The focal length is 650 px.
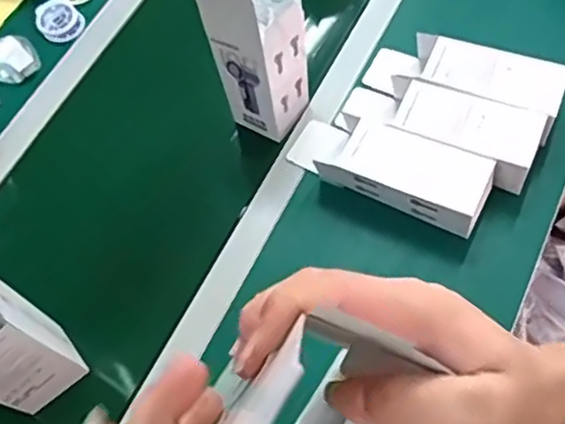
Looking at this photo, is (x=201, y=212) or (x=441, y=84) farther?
(x=201, y=212)

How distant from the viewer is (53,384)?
2.284 feet

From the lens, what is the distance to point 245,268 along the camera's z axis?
2.665 ft

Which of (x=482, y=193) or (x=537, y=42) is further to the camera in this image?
(x=537, y=42)

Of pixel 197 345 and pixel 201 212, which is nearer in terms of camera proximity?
pixel 197 345

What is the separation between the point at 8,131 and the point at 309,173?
15.21 inches

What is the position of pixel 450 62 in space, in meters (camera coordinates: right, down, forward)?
(0.197, -0.175, 0.758)

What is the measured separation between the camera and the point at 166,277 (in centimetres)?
89.4

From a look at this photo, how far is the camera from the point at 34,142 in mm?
864

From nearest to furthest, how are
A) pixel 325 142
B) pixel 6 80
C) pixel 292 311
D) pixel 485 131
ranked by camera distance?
1. pixel 292 311
2. pixel 485 131
3. pixel 325 142
4. pixel 6 80

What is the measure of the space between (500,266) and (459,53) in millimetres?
255

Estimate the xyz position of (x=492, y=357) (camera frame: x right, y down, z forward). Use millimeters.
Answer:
(82, 57, 246)

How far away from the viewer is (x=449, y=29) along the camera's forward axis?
3.332 ft

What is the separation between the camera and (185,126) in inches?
34.93

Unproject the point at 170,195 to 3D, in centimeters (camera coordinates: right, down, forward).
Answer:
(-14.8, -2.2, 89.7)

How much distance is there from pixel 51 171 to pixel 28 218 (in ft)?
0.216

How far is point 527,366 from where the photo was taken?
0.820 ft

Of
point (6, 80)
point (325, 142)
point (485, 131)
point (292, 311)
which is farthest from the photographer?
point (6, 80)

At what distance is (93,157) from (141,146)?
6.2cm

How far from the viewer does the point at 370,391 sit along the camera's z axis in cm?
25.4

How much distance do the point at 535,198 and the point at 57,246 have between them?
603mm

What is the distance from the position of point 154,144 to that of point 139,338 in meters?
0.256

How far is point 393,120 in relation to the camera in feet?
2.437
